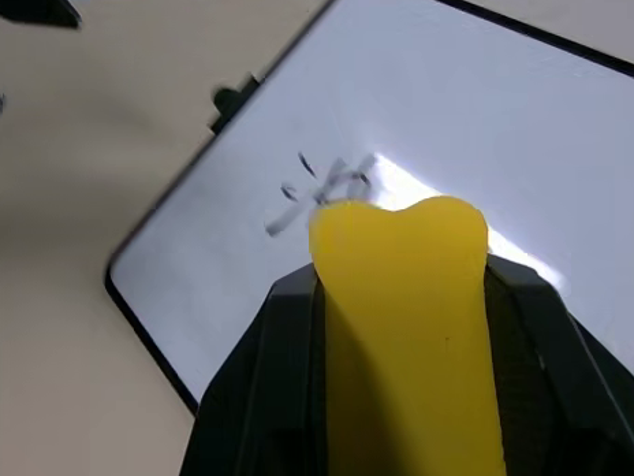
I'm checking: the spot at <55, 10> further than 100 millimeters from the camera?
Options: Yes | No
Yes
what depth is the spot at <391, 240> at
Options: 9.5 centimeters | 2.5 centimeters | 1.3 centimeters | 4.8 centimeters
9.5 centimeters
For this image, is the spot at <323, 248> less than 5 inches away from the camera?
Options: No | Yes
Yes
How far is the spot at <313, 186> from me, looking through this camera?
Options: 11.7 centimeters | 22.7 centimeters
22.7 centimeters
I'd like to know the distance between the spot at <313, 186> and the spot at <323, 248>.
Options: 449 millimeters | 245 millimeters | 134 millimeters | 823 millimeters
134 millimeters
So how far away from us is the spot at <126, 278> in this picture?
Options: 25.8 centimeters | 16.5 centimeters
25.8 centimeters
